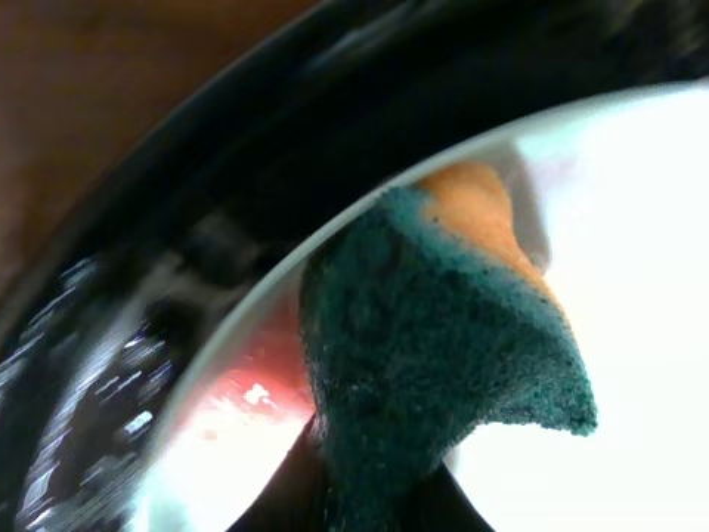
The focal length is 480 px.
- 3D distance between point column 344, row 367 and point column 149, row 101 (m): 0.051
- point column 43, row 243 distance from lens (m): 0.082
- point column 225, row 191 depth value (m): 0.076
- measured depth of point column 12, row 439 (m): 0.090
- sensor-to-point column 458, row 95 distance (m): 0.073
